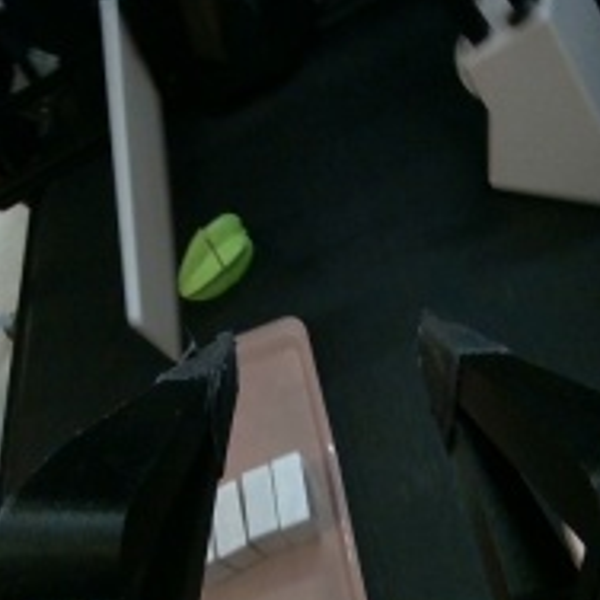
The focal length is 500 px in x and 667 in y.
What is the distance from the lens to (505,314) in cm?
38.1

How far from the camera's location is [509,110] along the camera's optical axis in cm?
36.7

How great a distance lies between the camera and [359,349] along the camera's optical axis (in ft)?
1.33

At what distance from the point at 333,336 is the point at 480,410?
311 mm

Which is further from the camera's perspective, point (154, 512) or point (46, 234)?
point (46, 234)

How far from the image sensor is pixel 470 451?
120mm

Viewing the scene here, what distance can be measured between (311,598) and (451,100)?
371 mm

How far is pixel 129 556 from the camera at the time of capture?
2.87 inches

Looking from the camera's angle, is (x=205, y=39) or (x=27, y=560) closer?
(x=27, y=560)

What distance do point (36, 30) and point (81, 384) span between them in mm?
401

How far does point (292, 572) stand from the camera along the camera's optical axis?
34.3 cm

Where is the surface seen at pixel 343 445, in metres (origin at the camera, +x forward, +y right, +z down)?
(0.373, 0.032, 0.081)

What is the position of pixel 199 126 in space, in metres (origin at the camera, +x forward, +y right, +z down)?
(0.611, -0.123, -0.159)

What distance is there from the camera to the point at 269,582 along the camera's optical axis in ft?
1.13

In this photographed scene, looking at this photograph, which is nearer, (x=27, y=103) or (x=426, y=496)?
(x=426, y=496)

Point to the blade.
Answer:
(126, 154)

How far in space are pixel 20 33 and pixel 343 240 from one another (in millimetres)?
504

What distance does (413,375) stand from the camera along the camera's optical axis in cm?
38.2
